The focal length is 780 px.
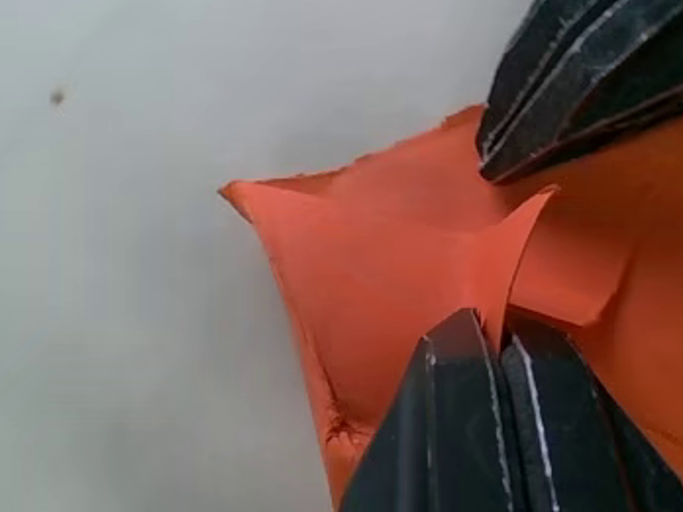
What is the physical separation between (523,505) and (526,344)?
0.021 m

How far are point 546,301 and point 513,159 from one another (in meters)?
0.023

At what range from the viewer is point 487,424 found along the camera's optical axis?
0.068 meters

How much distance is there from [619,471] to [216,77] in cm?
13.1

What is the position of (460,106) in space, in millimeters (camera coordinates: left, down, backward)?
(-21, -27, -139)

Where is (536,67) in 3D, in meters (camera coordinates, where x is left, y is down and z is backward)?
(-0.027, -0.026, -0.105)

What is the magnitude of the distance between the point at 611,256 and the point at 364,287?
3.8cm

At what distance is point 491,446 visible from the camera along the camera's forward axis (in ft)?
0.215

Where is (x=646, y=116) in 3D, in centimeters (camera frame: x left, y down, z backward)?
(-4.0, -1.8, -9.8)

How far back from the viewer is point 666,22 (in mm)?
86

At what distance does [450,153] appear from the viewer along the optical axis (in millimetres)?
134

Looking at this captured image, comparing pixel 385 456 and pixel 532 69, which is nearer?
pixel 385 456

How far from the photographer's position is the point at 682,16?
8.5 centimetres

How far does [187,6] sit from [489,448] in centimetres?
14.7

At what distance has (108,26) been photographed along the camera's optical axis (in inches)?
7.54

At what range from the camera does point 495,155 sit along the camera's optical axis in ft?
0.393

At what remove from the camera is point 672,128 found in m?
0.116

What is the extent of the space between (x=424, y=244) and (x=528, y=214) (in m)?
0.016

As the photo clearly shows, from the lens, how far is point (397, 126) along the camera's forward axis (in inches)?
5.64
